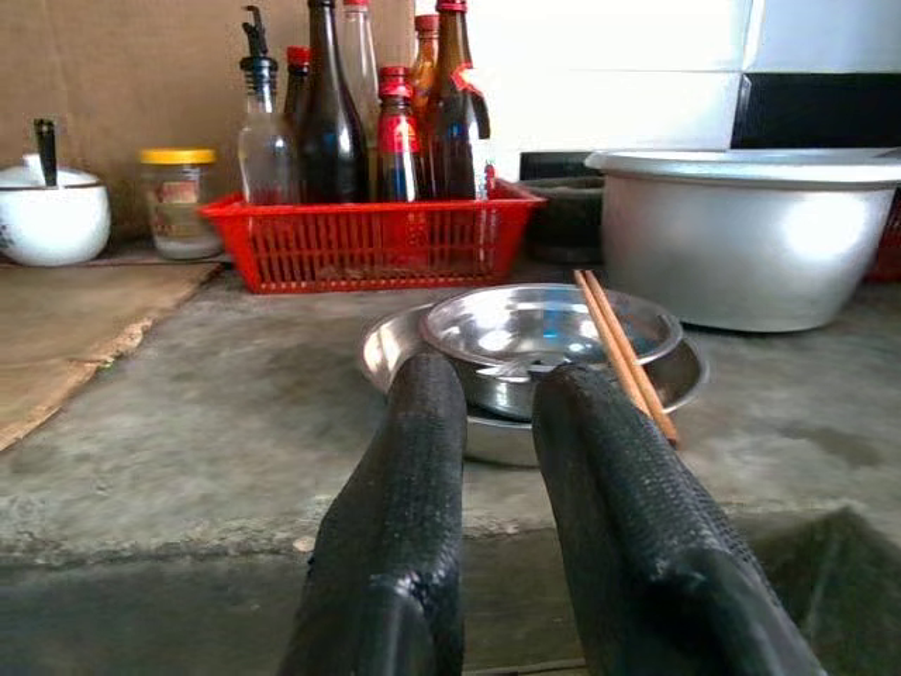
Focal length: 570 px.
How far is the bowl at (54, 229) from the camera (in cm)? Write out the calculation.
True size ≈ 8.5 cm
Edge pixels: (54, 188), (54, 265)
Apparent size = 265 - 188 = 77 px
Depth = focal length × true size / apparent size = 570 × 8.5 / 77 = 62.9 cm
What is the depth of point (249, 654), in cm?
23.8
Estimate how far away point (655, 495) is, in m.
0.06
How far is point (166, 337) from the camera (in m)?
0.44
